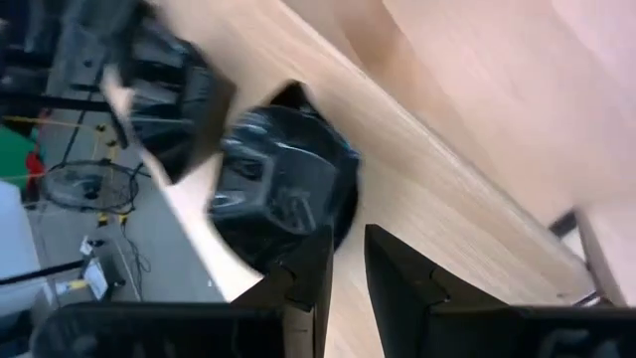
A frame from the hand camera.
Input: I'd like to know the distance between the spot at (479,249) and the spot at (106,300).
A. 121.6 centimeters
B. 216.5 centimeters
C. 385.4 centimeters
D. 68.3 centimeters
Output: C
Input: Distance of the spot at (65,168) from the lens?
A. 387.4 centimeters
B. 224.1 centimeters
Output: B
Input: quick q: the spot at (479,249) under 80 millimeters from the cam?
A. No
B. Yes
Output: A
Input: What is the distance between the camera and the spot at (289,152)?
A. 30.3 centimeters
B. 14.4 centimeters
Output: B
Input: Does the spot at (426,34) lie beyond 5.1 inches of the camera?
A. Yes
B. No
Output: A
